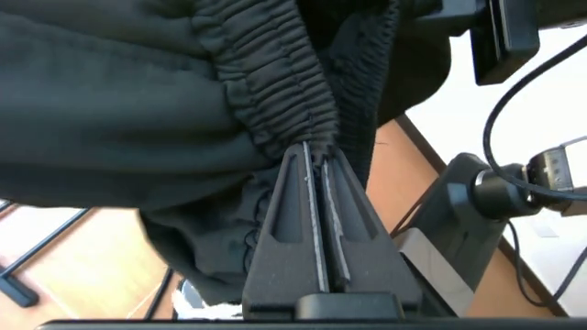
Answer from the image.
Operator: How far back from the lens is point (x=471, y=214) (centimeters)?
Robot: 49.6
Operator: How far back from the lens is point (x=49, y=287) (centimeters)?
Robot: 91.5
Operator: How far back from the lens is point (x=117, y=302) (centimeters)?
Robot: 98.0
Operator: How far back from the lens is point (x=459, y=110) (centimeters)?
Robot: 138.2
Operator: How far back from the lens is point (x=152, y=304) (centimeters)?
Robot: 101.5
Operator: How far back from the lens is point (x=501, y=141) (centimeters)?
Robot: 134.1
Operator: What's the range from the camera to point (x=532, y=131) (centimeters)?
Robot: 122.7
